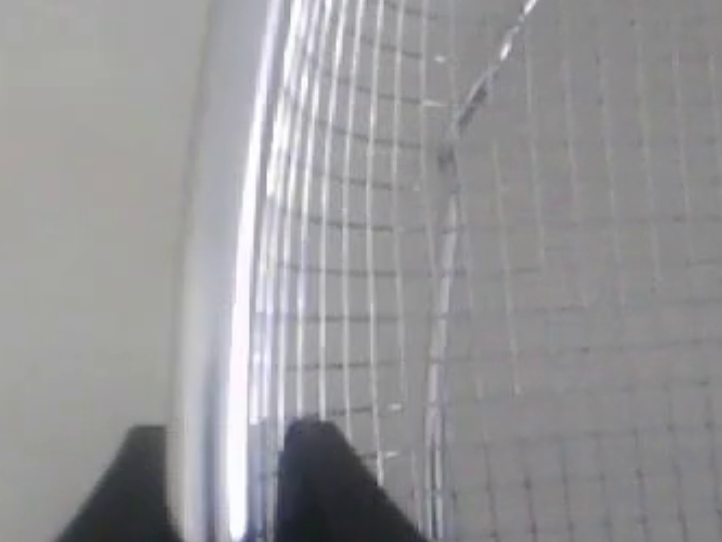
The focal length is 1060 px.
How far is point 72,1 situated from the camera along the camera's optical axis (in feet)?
0.614

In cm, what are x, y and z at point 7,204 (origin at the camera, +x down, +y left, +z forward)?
(-1.1, 6.0, 17.6)

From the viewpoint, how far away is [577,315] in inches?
7.82

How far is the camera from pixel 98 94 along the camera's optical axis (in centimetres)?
18.4

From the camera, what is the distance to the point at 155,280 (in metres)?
0.179

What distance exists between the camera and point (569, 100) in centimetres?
20.7

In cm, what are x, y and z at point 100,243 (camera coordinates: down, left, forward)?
(-0.5, 4.4, 17.8)

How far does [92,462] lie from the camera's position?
17.0 centimetres

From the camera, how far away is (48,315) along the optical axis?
0.173 m

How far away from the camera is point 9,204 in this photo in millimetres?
176

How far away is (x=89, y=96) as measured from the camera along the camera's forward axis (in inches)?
7.22
